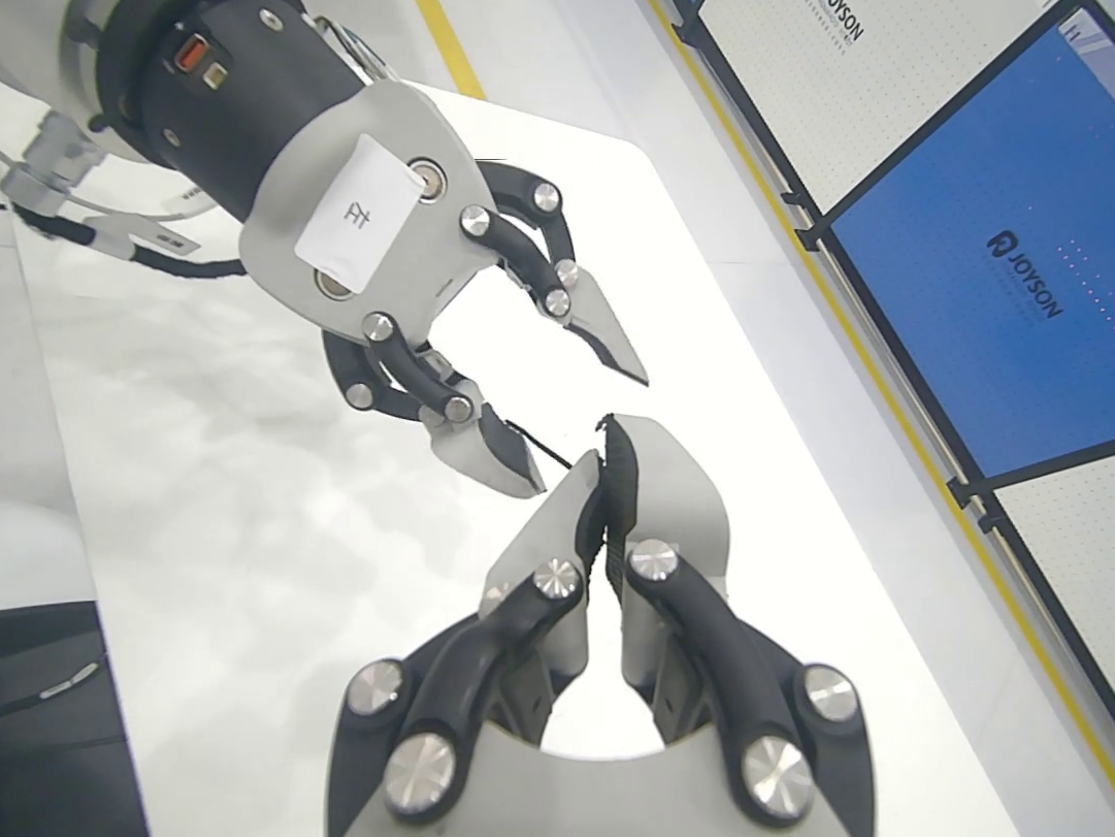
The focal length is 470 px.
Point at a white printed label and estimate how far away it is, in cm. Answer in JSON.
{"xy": [356, 221], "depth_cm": 13.3}
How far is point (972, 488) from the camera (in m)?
2.069
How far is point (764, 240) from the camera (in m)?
2.114
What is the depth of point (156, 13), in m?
0.106
